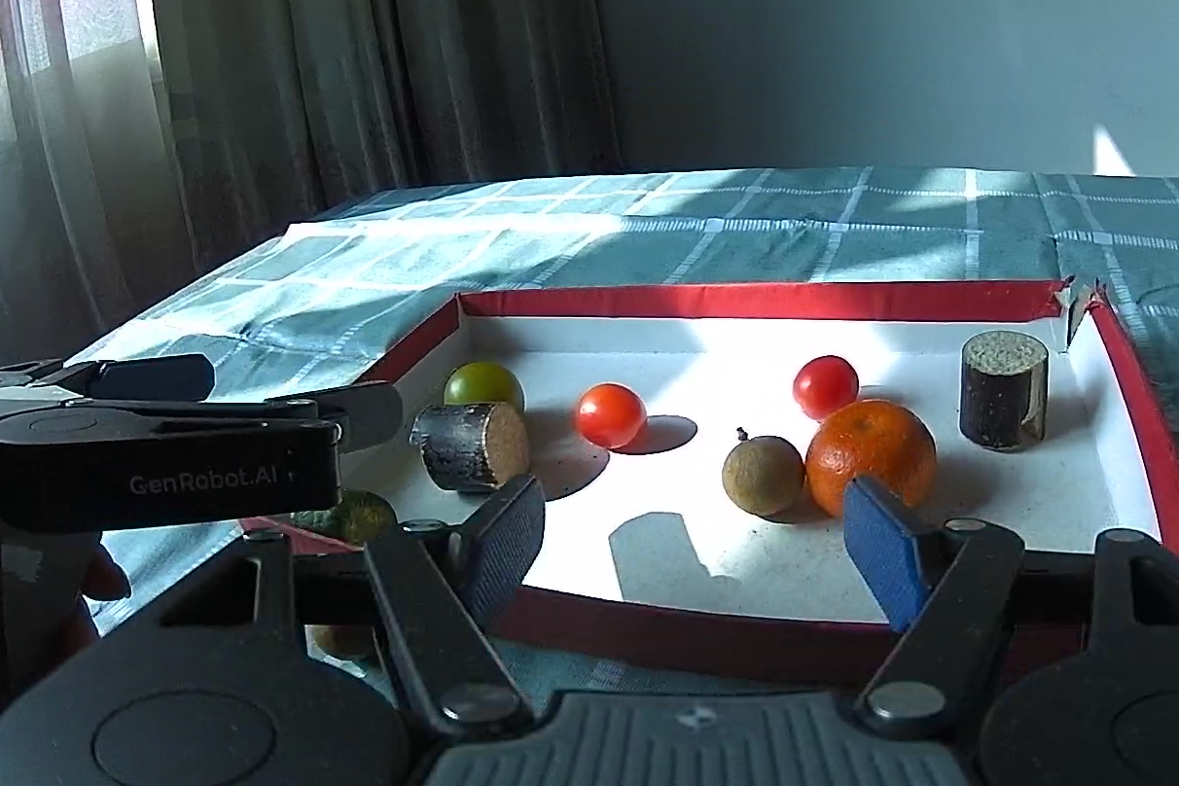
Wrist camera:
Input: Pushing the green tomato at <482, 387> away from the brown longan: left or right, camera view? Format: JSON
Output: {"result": "left"}
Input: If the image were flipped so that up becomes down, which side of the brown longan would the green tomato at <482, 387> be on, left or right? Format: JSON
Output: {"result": "left"}
